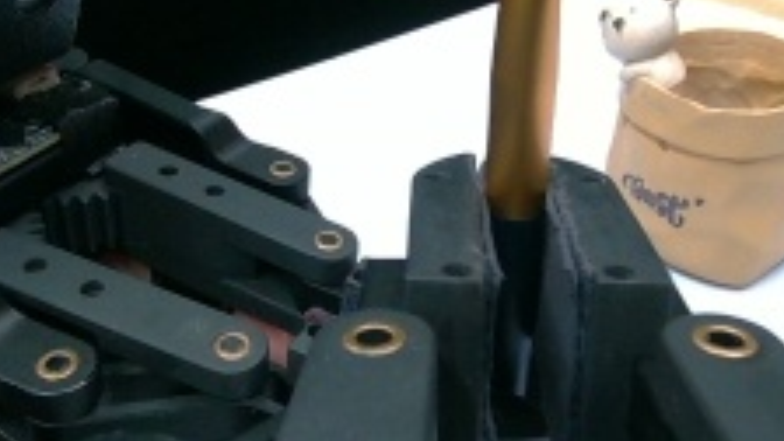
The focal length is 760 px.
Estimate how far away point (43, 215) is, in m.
0.130
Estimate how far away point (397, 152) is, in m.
0.409
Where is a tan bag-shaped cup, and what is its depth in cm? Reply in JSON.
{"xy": [722, 141], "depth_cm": 25.7}
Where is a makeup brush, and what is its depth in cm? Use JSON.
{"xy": [526, 43], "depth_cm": 8.8}
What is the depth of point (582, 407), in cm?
8.0
